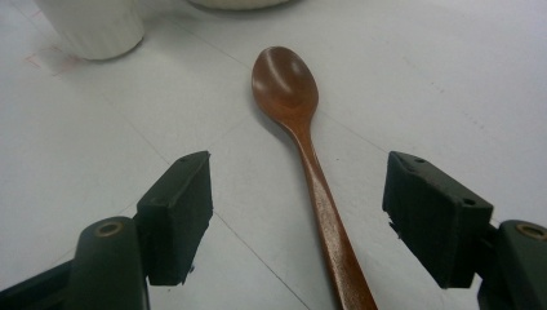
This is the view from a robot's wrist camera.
From this vantage point, how far off is point (75, 163) (inches)? Return JSON. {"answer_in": 6.8}
How far is point (75, 58) from me, looking through this camera (inches)? Return JSON. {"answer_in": 9.2}
Which is closer to the camera if you compare point (370, 226) and point (470, 270)? Return JSON. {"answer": "point (470, 270)"}
How far is point (470, 270) away from point (274, 273) (inches)? Return JSON. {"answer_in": 3.3}
Point (75, 58) from point (370, 226), distance (inches)? Return JSON. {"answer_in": 10.3}
Give me the range from the camera to point (306, 295). In inches, please. Return JSON. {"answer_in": 5.0}
I'm trying to tell which is farther from the camera, point (274, 273) or point (192, 234). Return JSON. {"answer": "point (274, 273)"}
